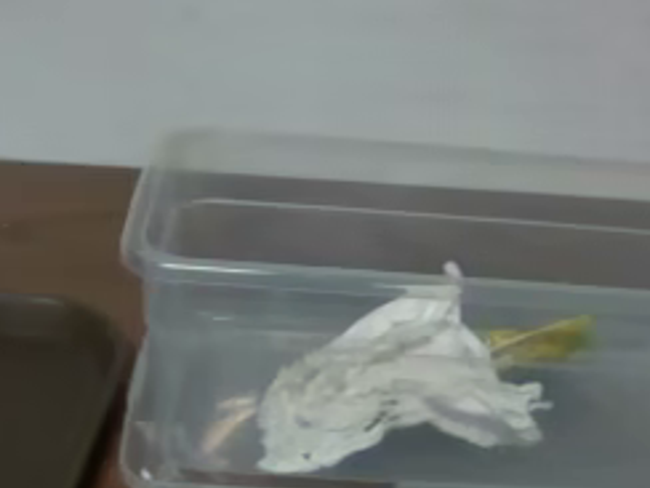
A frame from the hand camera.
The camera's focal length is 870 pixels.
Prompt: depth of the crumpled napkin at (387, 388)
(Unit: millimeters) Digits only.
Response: 327

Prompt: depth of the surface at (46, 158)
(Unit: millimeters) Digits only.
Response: 597

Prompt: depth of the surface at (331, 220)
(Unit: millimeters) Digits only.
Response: 393

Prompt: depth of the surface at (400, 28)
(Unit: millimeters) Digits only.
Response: 563

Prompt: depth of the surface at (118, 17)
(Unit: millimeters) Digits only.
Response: 557

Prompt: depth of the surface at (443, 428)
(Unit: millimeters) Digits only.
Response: 331

